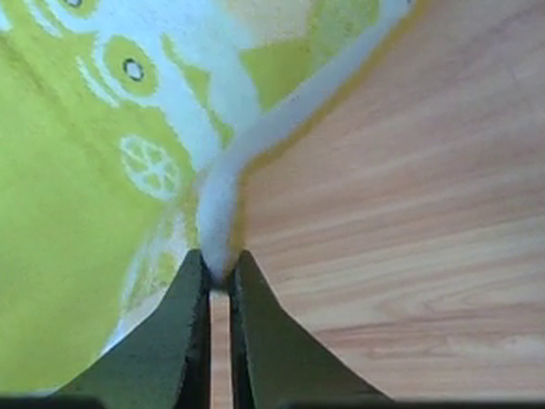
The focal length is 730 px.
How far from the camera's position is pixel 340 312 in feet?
0.98

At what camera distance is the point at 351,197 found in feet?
0.84

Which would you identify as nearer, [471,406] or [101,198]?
[471,406]

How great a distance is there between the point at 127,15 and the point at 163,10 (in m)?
0.02

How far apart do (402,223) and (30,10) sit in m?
0.16

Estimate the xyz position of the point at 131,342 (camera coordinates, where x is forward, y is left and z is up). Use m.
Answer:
(0.093, 0.018, -0.018)

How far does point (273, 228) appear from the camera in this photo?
0.939ft

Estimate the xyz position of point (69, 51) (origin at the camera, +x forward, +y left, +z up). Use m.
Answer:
(0.277, 0.080, 0.060)

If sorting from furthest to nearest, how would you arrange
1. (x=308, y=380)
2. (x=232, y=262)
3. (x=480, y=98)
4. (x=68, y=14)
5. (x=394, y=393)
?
(x=394, y=393), (x=68, y=14), (x=480, y=98), (x=232, y=262), (x=308, y=380)

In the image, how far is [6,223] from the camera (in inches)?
15.14

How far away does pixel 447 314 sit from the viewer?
0.881 ft

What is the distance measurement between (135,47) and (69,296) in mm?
173

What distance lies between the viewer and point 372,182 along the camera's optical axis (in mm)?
247

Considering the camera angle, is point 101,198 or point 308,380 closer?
point 308,380

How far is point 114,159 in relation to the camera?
0.30 metres

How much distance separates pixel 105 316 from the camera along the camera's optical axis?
1.226 feet

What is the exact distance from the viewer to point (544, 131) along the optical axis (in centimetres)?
20.5

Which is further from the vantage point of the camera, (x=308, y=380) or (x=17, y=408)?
(x=308, y=380)

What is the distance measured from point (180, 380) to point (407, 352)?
0.22m

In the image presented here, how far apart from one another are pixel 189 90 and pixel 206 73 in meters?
0.01

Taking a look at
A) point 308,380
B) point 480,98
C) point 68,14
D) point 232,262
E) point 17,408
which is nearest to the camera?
point 17,408

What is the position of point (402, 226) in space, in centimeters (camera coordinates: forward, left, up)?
(25.3, -4.4, -0.7)
